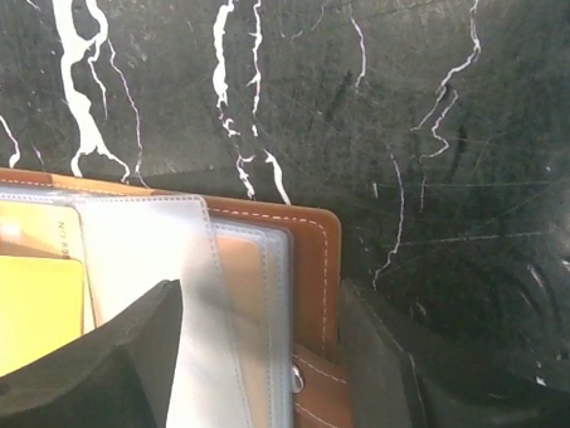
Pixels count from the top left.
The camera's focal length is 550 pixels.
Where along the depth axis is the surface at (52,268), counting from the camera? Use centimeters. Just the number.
17.3
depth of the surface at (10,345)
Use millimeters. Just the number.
177
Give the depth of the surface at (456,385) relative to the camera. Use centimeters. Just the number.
7.3
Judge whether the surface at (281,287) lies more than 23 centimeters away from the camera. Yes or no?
no
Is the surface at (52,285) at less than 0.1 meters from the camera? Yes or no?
no
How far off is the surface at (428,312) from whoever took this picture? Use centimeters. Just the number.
14.6
